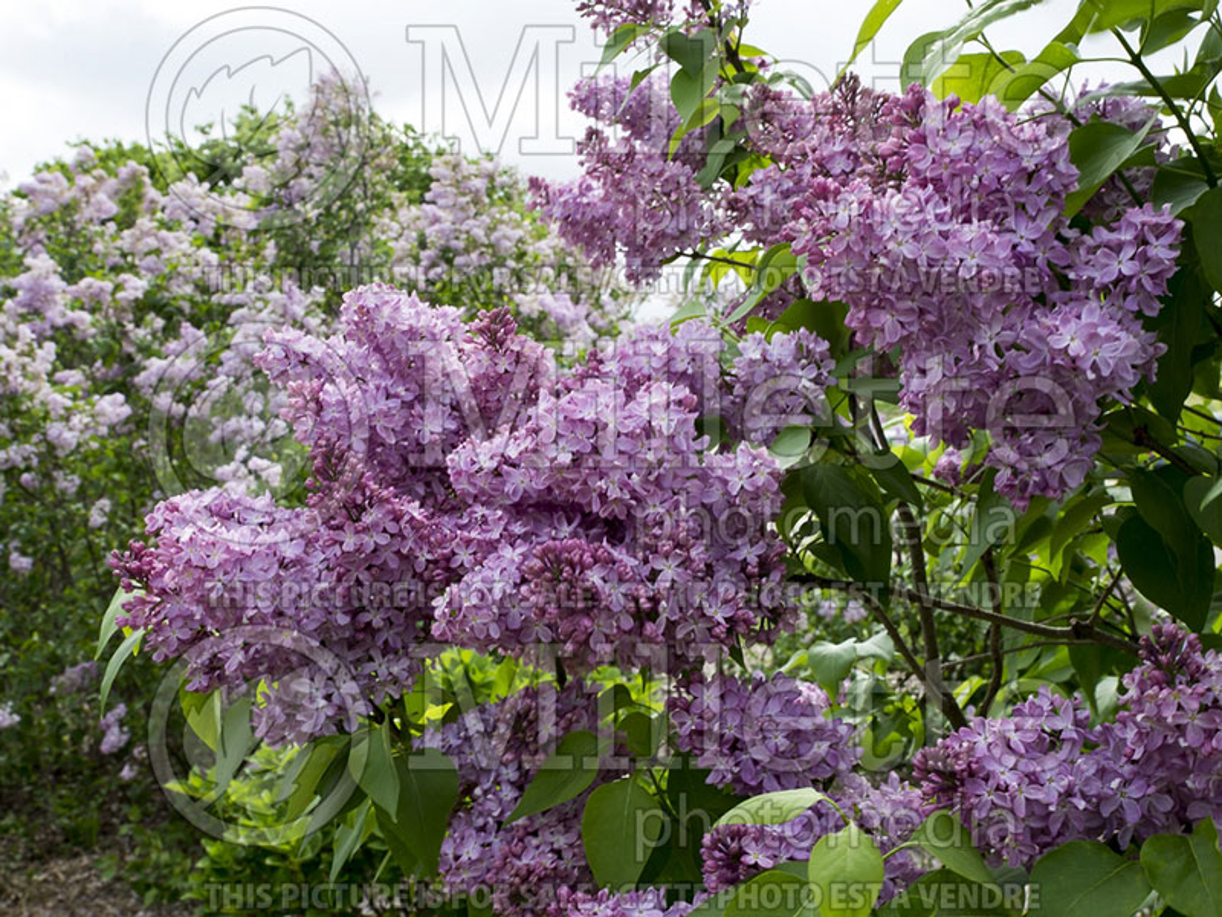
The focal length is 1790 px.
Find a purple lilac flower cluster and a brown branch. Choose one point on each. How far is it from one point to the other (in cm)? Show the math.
Purple lilac flower cluster: pixel (911, 249), depth ≈ 65.6 cm
Brown branch: pixel (990, 616), depth ≈ 80.3 cm
Difference in the image plane ≈ 15.9 cm
Depth difference = 80.3 - 65.6 = 14.7 cm
Distance = √(difference in the image plane² + depth difference²) = √(15.9² + 14.7²) = 21.7 cm
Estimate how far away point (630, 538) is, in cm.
71.1
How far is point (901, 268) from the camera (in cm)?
66.2
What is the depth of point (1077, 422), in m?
0.67
